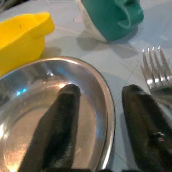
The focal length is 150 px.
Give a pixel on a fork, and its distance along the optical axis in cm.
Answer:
(163, 86), 12.7 cm

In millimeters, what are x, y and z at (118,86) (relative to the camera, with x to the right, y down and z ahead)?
(33, 0, 149)

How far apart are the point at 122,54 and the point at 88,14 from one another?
62 mm

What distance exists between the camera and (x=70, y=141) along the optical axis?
0.07 metres

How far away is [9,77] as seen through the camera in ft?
0.58

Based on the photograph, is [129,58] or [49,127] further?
[129,58]

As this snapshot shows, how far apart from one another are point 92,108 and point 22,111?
3.42 inches

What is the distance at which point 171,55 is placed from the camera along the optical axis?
0.490 ft

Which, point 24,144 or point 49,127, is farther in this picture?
point 24,144

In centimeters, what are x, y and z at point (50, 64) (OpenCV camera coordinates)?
(-4.0, -2.5, 16.6)

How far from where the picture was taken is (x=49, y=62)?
0.16 metres

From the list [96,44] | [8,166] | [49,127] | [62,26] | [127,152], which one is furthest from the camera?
[62,26]

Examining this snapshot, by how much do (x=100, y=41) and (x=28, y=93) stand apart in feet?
0.41

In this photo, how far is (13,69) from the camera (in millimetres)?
176

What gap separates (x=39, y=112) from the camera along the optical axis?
16.0cm

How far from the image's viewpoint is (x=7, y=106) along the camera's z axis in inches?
6.93

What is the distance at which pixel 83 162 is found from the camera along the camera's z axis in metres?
0.11

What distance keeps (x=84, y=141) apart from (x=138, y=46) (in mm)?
129
